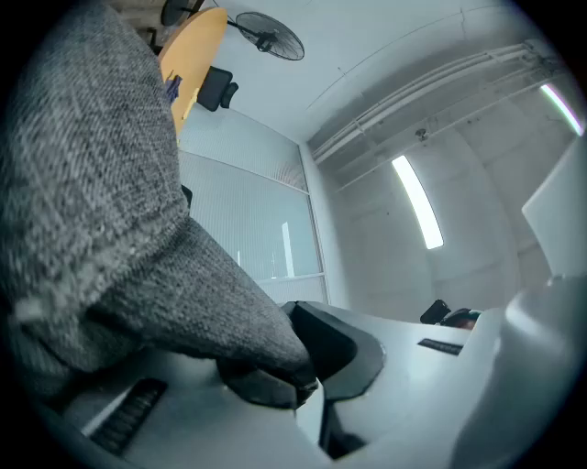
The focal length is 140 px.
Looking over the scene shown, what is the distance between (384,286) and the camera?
1983 mm

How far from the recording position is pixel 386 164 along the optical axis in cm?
208.1

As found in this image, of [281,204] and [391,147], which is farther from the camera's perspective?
[391,147]

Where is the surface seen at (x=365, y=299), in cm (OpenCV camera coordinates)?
(123.9, 114.8, 212.7)

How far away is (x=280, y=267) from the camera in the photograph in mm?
1270

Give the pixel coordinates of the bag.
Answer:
(101, 210)

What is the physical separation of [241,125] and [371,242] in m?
2.66

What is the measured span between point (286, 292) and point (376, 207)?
2.07 metres

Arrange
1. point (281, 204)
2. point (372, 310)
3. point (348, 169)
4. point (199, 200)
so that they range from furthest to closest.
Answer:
point (348, 169) → point (372, 310) → point (281, 204) → point (199, 200)

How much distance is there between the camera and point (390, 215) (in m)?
2.03

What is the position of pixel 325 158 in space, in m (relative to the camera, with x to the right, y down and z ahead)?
(0.542, -1.329, 2.230)

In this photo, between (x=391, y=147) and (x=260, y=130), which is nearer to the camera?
(x=260, y=130)

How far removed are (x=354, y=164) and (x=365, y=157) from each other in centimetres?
24.7

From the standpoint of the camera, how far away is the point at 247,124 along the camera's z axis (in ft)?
4.95

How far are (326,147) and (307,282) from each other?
2188 millimetres

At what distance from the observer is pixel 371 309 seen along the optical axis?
207.1 cm

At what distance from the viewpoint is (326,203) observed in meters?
2.12

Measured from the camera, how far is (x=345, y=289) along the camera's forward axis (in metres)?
1.82
